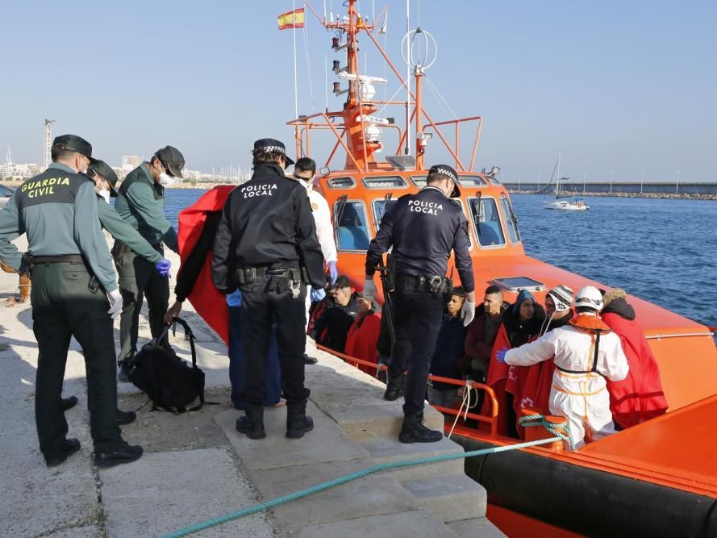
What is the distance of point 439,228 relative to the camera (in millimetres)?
4054

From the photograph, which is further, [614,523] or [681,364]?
[681,364]

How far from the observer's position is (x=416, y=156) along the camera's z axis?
9736mm

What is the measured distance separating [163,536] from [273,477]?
28.6 inches

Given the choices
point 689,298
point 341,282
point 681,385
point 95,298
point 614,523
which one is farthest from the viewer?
point 689,298

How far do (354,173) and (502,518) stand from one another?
15.3 ft

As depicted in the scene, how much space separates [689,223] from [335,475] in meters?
62.3

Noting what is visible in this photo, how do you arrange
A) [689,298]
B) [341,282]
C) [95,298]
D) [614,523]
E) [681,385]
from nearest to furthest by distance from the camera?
[95,298], [614,523], [681,385], [341,282], [689,298]

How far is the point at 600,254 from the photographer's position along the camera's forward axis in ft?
100

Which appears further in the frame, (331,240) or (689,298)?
(689,298)

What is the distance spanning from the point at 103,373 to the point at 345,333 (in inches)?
143

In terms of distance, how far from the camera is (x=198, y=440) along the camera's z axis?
3.72m

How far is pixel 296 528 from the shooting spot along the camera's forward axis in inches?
111

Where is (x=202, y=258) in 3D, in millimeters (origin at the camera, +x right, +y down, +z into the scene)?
(-1013, -68, 4284)

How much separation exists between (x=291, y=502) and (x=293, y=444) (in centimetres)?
70

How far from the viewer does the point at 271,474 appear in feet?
10.9

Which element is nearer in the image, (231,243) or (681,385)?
(231,243)

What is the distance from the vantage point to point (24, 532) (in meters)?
2.73

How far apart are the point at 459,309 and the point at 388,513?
9.23ft

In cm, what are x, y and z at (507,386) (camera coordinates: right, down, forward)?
(113, 89, 496)

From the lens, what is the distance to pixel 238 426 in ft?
12.6

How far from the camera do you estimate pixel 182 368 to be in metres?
4.19

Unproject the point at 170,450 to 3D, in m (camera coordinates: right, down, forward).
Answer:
(-1.01, 0.98, 3.57)
